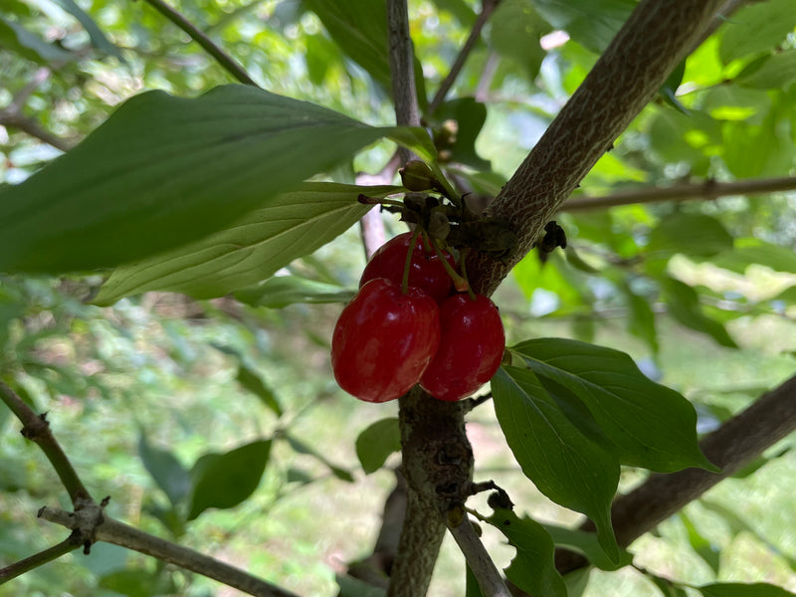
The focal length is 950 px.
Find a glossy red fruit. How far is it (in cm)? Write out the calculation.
Position in the image: (384, 340)
Endpoints: (354, 395), (413, 288)
Apparent span = √((413 − 354)² + (395 − 288)²) = 122 px
Actual span ≈ 1.8 cm
Depth = focal length × actual span / apparent span = 950 × 1.8 / 122 = 14.0 cm
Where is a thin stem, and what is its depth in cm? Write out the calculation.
Position in the image: (409, 260)
Endpoints: (402, 294), (416, 226)
Apparent span = √((416 − 402)² + (294 − 226)²) = 69 px
Actual span ≈ 1.0 cm
Depth = focal length × actual span / apparent span = 950 × 1.0 / 69 = 13.8 cm
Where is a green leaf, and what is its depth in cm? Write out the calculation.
Position in the image: (246, 245)
Endpoints: (94, 301), (398, 188)
Apparent span = √((398 − 94)² + (301 − 188)²) = 324 px
Actual span ≈ 5.0 cm
Depth = focal length × actual span / apparent span = 950 × 5.0 / 324 = 14.7 cm
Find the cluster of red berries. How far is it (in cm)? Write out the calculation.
Position in the image: (415, 330)
Endpoints: (339, 318), (504, 342)
Apparent span = √((504 − 339)² + (342 − 318)²) = 167 px
Actual span ≈ 2.4 cm
Depth = focal length × actual span / apparent span = 950 × 2.4 / 167 = 13.7 cm
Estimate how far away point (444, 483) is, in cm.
14.6
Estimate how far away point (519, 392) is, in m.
0.154
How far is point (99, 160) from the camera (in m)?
0.103
